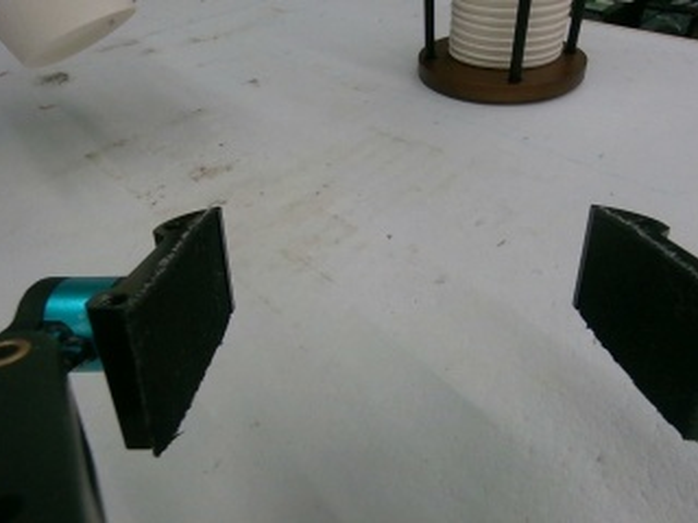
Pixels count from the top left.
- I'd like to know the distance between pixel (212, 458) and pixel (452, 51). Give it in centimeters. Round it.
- Somewhere around 27 cm.
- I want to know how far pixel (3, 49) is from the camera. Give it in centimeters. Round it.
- About 42 cm from the camera.
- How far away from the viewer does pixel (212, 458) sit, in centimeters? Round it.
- It's roughly 13 cm from the lens.
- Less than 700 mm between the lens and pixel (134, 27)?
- Yep
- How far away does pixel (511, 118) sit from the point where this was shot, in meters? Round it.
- 0.26 m.
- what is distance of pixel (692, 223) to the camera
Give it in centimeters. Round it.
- Maybe 19 cm.
